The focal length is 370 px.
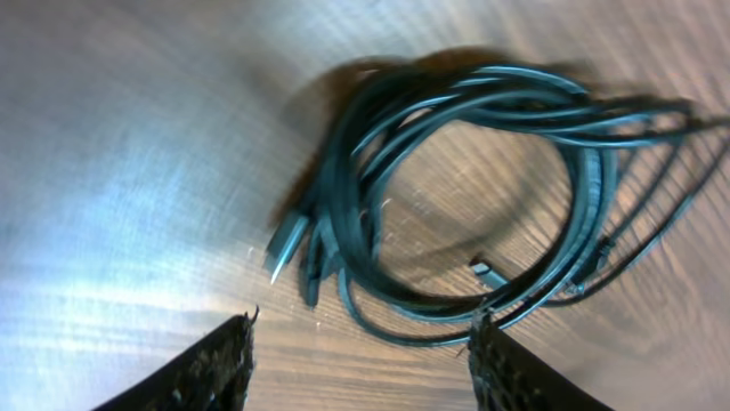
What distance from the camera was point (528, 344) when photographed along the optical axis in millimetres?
275

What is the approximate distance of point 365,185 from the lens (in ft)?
0.487

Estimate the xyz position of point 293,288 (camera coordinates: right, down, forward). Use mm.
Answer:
(-34, 39, 176)

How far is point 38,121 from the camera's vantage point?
10.9 centimetres

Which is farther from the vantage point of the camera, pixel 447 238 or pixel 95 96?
pixel 447 238

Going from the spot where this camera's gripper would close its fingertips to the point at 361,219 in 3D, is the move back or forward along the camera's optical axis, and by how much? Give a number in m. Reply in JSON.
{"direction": "forward", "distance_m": 0.060}

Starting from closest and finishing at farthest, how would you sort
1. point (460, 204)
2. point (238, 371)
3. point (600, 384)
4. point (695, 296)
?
1. point (238, 371)
2. point (460, 204)
3. point (695, 296)
4. point (600, 384)

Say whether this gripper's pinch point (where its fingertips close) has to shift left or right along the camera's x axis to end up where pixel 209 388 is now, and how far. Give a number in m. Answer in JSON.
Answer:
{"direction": "left", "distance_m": 0.029}

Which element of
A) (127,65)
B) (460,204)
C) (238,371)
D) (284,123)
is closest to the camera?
(238,371)

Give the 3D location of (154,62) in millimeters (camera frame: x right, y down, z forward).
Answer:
(-63, -43, 109)

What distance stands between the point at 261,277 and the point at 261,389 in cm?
8.8

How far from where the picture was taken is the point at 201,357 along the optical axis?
6.9 centimetres

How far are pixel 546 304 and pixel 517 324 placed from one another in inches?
0.96

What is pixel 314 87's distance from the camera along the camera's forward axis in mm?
127

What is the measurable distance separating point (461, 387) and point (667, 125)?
22.0 centimetres

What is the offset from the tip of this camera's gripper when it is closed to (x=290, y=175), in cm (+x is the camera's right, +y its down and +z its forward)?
(-2.8, -4.6, 4.7)

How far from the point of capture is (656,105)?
0.178 m

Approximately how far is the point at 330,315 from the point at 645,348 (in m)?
0.334

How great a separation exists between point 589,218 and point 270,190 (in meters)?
0.170

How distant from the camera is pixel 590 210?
0.199 m

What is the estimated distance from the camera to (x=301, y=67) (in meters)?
0.122

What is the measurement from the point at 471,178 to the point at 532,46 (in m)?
0.059

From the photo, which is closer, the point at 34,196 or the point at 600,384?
the point at 34,196

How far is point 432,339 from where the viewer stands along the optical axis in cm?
23.5

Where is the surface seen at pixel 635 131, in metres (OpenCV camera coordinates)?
(0.135, -0.037, 0.184)

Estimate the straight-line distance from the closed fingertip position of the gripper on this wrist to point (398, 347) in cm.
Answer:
14.6

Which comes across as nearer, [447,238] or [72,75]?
[72,75]
